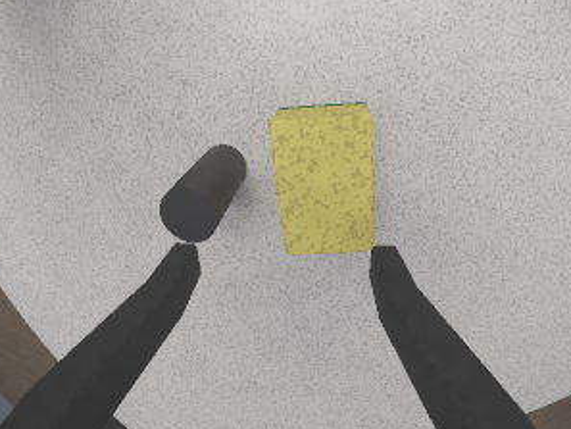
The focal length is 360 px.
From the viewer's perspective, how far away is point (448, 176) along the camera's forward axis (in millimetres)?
237

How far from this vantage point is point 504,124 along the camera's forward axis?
21.3cm

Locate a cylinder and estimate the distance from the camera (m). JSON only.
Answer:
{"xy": [202, 195], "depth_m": 0.183}

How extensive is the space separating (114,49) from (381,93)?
193mm

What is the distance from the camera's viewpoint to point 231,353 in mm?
356

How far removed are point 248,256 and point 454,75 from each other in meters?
0.207

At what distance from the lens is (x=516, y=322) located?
0.299 metres

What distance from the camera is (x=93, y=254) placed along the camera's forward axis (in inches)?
12.52

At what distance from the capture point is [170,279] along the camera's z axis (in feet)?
0.348

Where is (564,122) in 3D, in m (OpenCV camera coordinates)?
(0.208, -0.063, 0.204)

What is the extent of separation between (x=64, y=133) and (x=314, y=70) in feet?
0.701

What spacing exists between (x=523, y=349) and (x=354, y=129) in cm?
32.6

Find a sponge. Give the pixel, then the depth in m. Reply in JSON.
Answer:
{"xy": [325, 177], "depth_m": 0.209}

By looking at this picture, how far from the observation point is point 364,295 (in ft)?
0.974

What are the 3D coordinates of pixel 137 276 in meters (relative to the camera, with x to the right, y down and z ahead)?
(-0.141, 0.061, 0.321)

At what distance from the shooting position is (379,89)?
0.215m
